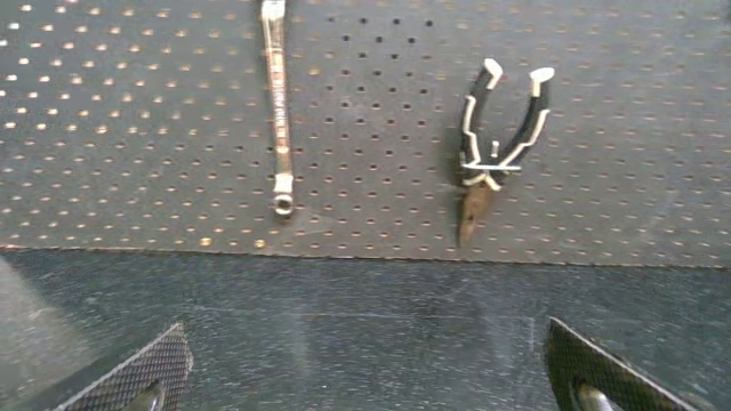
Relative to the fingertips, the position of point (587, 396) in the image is lower.
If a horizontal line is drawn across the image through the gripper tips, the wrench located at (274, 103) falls above it.
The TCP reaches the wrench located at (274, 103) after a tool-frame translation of 3 inches to the left, 1 inch up and 9 inches forward.
